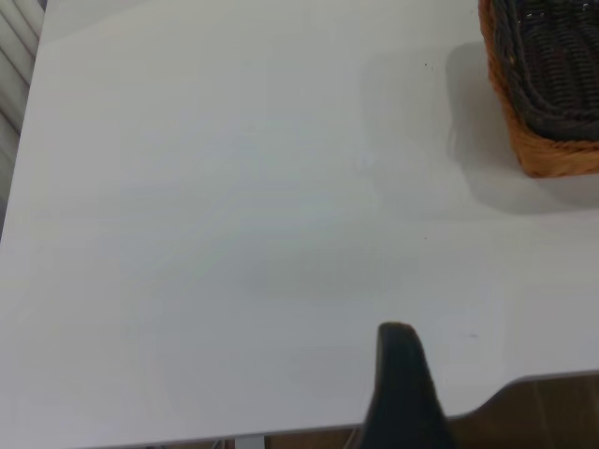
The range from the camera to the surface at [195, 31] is 65.6 cm.
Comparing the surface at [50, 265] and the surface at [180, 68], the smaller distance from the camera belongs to the surface at [50, 265].
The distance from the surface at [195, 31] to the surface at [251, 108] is 13.2 cm.
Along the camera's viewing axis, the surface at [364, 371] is 46.2 cm out.
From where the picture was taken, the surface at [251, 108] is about 60.0 cm away.
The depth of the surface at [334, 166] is 56.0 cm.
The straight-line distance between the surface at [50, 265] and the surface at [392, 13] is 44.7 cm.
